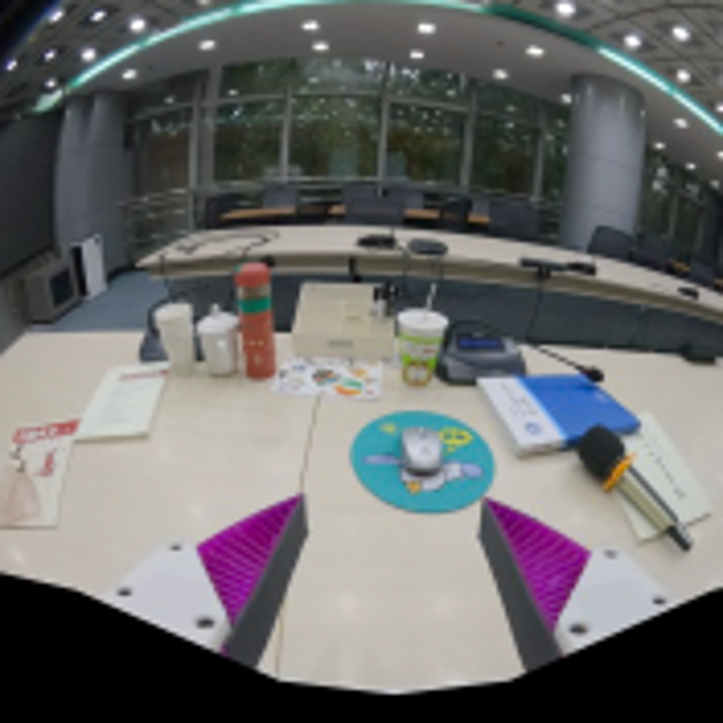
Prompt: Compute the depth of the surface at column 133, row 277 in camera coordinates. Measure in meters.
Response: Estimated at 4.144 meters.

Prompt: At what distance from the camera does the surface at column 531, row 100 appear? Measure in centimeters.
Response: Roughly 390.6 centimeters.

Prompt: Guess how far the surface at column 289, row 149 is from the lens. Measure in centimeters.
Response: Estimated at 449.7 centimeters.

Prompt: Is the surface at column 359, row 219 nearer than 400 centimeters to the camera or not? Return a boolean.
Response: true

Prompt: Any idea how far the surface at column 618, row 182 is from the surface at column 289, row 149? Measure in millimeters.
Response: It comes to 4351 millimeters.

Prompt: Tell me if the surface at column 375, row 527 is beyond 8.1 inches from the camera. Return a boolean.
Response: true

